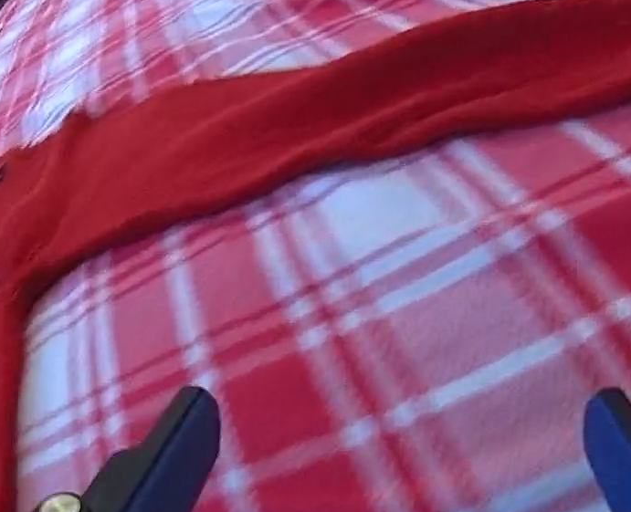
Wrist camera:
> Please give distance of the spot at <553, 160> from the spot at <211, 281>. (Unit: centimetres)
Roughly 14.4 centimetres in a straight line.
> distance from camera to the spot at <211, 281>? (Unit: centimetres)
It's about 22.7 centimetres away.
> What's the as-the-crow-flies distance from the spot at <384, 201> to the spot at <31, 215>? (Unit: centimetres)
Approximately 21.9 centimetres.
